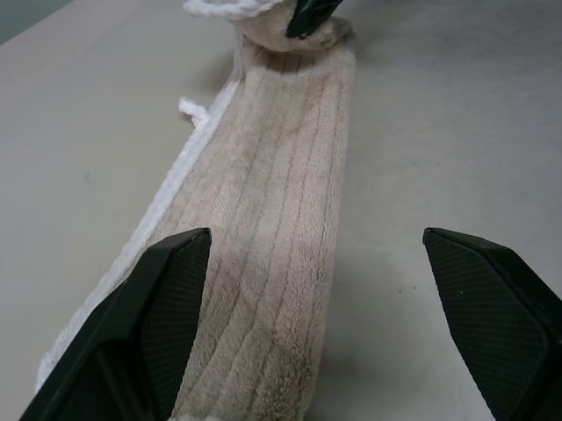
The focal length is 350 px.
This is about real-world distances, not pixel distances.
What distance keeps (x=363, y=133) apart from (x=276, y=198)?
0.072 metres

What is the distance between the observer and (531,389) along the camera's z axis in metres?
0.062

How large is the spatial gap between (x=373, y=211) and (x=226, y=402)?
10.8 centimetres

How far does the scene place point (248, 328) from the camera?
13.9 centimetres

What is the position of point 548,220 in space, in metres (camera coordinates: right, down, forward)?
(0.120, 0.004, 0.154)

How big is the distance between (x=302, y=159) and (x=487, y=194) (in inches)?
3.84

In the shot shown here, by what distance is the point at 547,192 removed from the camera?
163 mm

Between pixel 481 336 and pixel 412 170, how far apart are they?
0.127 metres

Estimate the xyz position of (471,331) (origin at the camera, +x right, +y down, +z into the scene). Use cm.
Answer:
(4.4, 2.8, 8.0)

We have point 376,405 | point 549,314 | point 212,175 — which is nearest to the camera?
point 549,314

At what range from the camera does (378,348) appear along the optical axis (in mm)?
131

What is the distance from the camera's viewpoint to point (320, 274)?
0.510 ft

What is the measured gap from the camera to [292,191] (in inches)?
7.37

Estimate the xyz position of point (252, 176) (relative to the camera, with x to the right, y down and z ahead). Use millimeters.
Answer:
(-16, -20, 197)

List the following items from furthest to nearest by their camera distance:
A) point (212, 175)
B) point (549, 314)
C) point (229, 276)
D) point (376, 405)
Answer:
1. point (212, 175)
2. point (229, 276)
3. point (376, 405)
4. point (549, 314)

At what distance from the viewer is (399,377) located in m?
0.122

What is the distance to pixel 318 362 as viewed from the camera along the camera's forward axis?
0.429ft

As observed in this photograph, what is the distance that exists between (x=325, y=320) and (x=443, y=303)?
0.057 m

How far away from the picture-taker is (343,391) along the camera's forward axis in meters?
0.123

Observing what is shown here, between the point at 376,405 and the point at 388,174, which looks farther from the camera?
the point at 388,174

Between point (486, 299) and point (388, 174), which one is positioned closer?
point (486, 299)

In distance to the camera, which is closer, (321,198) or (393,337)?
(393,337)

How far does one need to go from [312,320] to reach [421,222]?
72 mm
